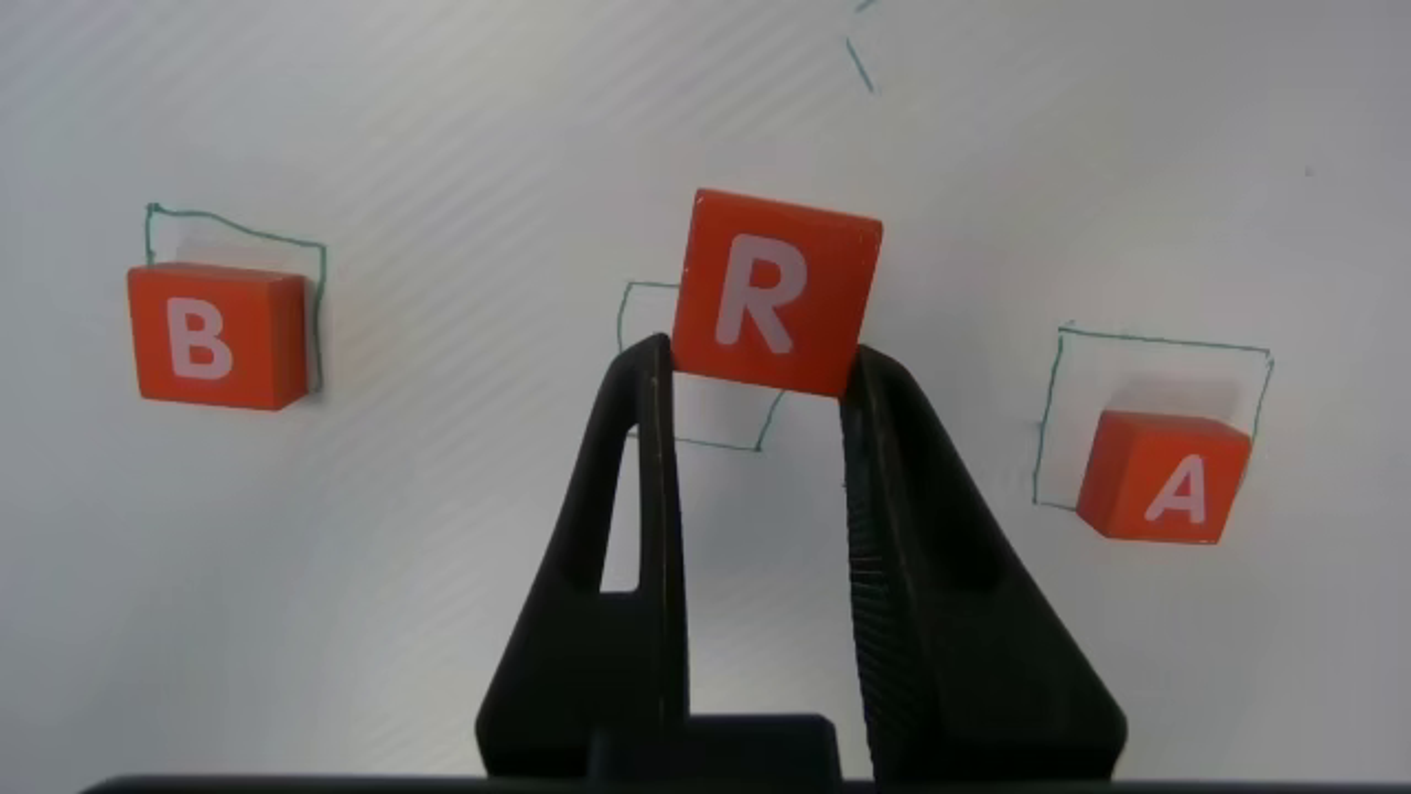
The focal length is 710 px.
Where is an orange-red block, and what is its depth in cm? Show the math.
Pixel: (1169, 462)
Opposite edges: (1159, 539), (1170, 416)
Size in the image = sqrt((1170 - 1159)**2 + (539 - 416)**2) = 123 px
Physical size ~ 3.0 cm
Distance = focal length * physical size / size in the image = 710 * 3.0 / 123 = 17.3 cm
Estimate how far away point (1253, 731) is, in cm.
21.2
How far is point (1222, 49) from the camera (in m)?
0.156
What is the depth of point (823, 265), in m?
0.110
